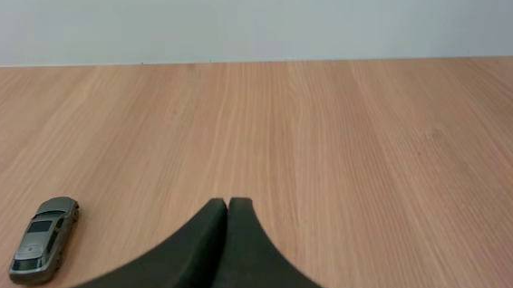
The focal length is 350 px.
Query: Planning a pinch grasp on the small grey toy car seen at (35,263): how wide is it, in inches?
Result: 1.0 inches.
